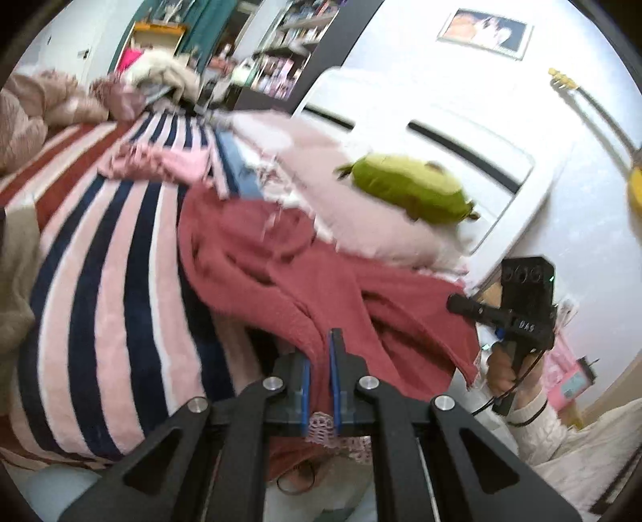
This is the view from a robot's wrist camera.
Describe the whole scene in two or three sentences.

A messy bedroom is seen through a wide-angle camera, with a bed that has a white headboard and a striped cover in pink, white and dark bands. A reddish long-sleeved garment is held at the bottom by a black gripper, while other clothes and a green plush-looking item lie around on the bed. On the right, a hand holds a black device, and shelves full of items stand in the background.

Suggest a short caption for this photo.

Gripper picking up clothes in a bedroom

Camera-to-white headboard at pixel [474, 160] range?

About 67.8 centimeters

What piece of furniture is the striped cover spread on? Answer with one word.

Bed

